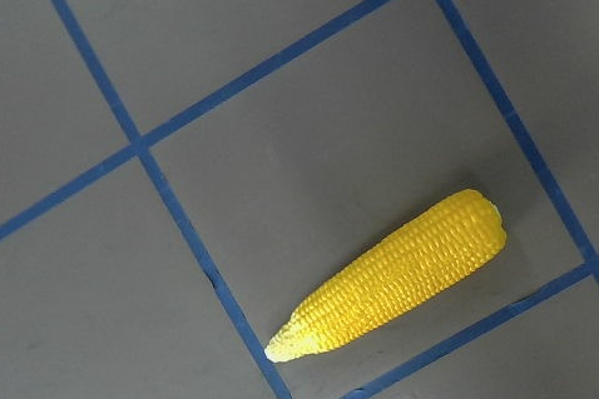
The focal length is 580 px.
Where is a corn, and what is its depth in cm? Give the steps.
Position in the image: (456, 237)
Endpoints: (269, 358), (497, 210)
Size in pixels = √((497 - 269)² + (358 - 210)²) = 272 px
Actual size ≈ 17.9 cm
Distance from the camera = focal length × actual size / size in pixels = 580 × 17.9 / 272 = 38.2 cm
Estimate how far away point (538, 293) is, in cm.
40.7
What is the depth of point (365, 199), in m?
0.41
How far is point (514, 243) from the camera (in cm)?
40.7
